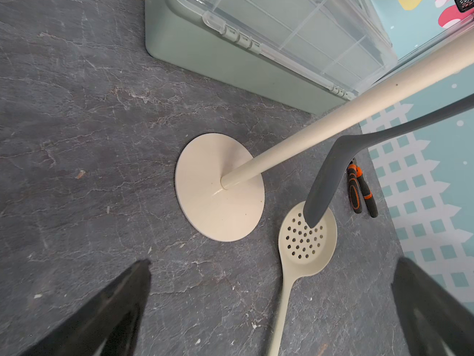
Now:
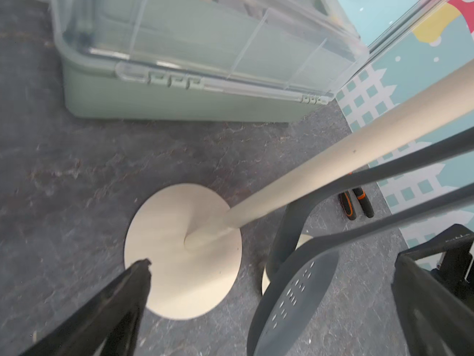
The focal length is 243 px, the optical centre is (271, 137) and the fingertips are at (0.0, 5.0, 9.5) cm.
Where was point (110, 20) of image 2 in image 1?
out of view
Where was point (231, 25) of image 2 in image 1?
[295, 3]
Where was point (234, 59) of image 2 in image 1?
[288, 35]
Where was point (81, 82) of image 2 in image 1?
[170, 23]
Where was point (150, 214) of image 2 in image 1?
[196, 150]
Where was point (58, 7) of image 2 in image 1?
out of view
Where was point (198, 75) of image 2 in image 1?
[258, 40]
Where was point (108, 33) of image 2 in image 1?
out of view
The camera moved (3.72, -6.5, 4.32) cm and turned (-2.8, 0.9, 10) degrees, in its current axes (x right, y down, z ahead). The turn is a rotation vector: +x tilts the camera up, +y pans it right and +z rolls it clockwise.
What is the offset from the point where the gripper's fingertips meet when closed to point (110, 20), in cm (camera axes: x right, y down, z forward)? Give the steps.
Match in image 1: out of view, so can't triangulate
Depth: about 19.4 cm
Right of the camera: about -12.9 cm
Down from the camera: about -8.8 cm
Offset = (right, down, depth) - fingertips = (-12.9, -8.8, 19.4) - (0.0, 5.0, 9.5) = (-12.9, -13.8, 9.9) cm
Between the fingers? no
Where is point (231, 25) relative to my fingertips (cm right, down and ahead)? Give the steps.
Match in image 1: (295, 3)
Lens distortion: small, but non-square pixels can throw off triangulation
Depth: about 24.6 cm
Right of the camera: about -4.1 cm
Down from the camera: about -10.7 cm
Offset = (right, down, depth) - fingertips = (-4.1, -10.7, 24.6) - (0.0, 5.0, 9.5) = (-4.1, -15.7, 15.1) cm
Between the fingers? no
